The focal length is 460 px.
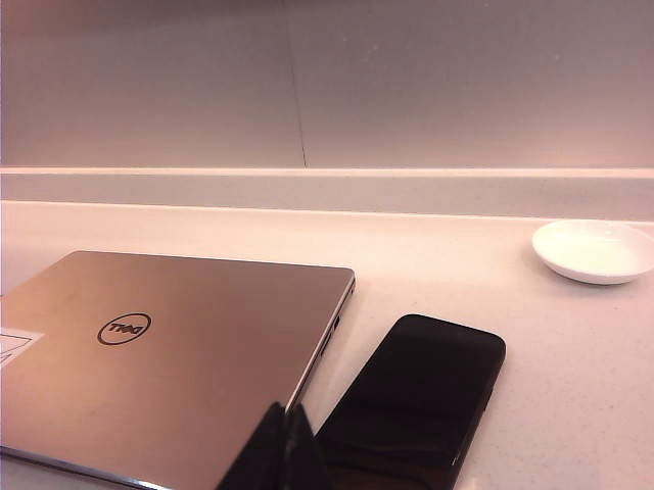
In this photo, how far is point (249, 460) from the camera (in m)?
0.08

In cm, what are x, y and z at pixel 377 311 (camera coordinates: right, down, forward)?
(3.8, 5.8, 39.2)

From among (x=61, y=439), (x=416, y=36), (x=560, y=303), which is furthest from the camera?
(x=416, y=36)

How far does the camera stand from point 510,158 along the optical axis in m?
0.51

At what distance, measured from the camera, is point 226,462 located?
251 mm

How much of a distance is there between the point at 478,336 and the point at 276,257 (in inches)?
9.26

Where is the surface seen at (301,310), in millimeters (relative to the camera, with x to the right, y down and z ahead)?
(-24, 53, 368)

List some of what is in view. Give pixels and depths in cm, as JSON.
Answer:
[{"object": "laptop", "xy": [174, 357], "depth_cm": 33.4}]

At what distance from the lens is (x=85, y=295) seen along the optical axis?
0.43 m

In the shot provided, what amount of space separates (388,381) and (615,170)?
13.66 inches

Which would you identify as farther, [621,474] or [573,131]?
[573,131]

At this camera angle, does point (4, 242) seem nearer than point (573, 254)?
No

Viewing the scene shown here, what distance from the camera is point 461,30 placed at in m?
0.46

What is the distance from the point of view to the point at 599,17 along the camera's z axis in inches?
16.60

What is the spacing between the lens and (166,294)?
412mm

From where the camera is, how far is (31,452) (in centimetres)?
27.2

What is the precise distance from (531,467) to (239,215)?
45.0 cm

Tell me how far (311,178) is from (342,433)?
0.36 metres
